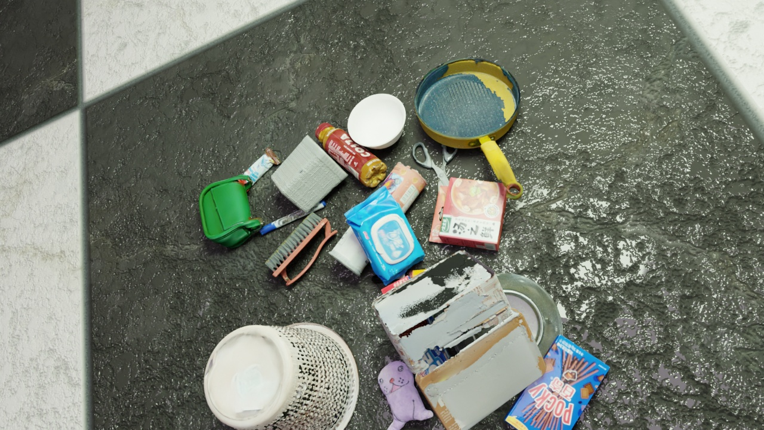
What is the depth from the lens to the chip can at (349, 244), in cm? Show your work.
Edge pixels: (415, 169), (343, 265)
Physical size parallel to the image plane ≈ 22.1 cm
Size in the image = sqrt((415 - 343)^2 + (265 - 169)^2) = 120 px
Focal length ≈ 550 px
Distance from the camera = focal length * physical size / size in the image = 550 * 22.1 / 120 = 101.3 cm
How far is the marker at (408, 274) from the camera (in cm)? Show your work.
Edge pixels: (371, 279), (425, 270)
Physical size parallel to the image plane ≈ 9.9 cm
Size in the image = sqrt((425 - 371)^2 + (279 - 270)^2) = 55 px
Distance from the camera = focal length * physical size / size in the image = 550 * 9.9 / 55 = 99.0 cm
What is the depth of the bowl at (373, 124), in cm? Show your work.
Edge pixels: (347, 122), (405, 122)
Physical size parallel to the image plane ≈ 11.6 cm
Size in the image = 405 - 347 = 58 px
Distance from the camera = focal length * physical size / size in the image = 550 * 11.6 / 58 = 110.0 cm
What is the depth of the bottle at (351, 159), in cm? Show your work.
Edge pixels: (318, 126), (383, 180)
Physical size parallel to the image plane ≈ 16.9 cm
Size in the image = sqrt((383 - 318)^2 + (180 - 126)^2) = 85 px
Distance from the camera = focal length * physical size / size in the image = 550 * 16.9 / 85 = 109.4 cm
